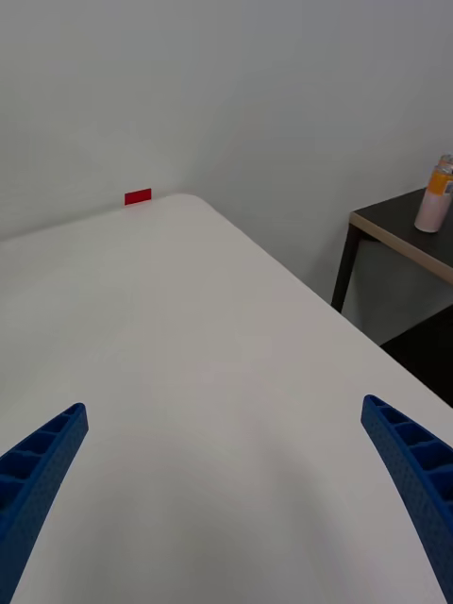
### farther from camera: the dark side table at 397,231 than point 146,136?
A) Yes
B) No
A)

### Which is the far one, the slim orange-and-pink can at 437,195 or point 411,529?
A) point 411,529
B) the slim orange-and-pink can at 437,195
B)

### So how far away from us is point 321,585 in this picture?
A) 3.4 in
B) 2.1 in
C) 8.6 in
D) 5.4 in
C)

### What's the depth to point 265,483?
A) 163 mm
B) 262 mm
B)

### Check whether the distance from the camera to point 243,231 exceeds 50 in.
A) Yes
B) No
B)

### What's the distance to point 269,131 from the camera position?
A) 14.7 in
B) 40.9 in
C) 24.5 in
C)

